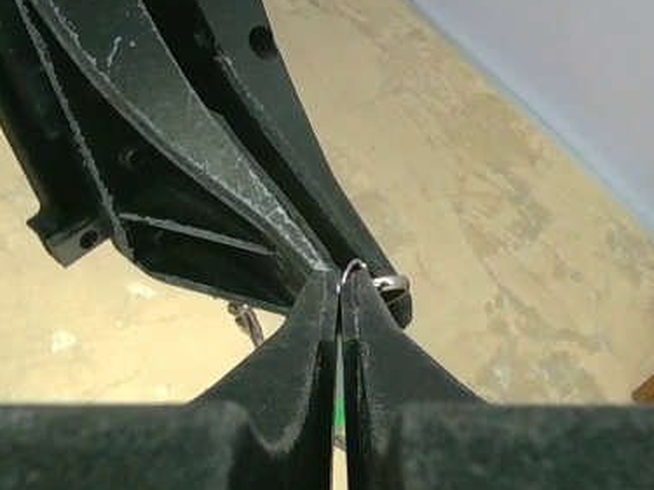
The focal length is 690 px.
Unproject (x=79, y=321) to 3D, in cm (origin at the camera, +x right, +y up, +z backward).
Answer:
(-18.9, -5.8, -53.0)

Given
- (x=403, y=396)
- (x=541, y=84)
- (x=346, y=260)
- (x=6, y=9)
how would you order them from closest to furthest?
(x=403, y=396) → (x=6, y=9) → (x=346, y=260) → (x=541, y=84)

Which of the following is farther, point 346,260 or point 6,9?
point 346,260

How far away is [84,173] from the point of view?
193 mm

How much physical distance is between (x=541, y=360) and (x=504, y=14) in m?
0.41

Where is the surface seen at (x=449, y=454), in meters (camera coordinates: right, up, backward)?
(0.006, -0.010, -0.033)

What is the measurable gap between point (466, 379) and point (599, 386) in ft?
0.37

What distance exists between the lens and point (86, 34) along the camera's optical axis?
0.14 metres

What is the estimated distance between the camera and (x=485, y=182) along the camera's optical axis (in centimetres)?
68.0

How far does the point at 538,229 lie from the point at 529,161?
0.09 m

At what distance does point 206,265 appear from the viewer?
20.1 cm

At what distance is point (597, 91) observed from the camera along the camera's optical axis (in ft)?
2.30

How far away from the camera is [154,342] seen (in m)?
0.53

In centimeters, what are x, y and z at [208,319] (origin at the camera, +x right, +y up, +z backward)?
(-9.3, -5.9, -54.6)

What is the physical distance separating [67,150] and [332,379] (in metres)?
0.13

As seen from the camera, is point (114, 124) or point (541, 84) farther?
point (541, 84)

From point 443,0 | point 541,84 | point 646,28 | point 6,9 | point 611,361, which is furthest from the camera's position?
point 443,0

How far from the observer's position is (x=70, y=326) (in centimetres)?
52.6

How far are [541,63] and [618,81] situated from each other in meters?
0.10

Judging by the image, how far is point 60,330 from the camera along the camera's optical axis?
1.715 ft

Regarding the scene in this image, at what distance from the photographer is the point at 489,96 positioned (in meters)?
0.76

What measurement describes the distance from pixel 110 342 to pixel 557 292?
1.251 ft
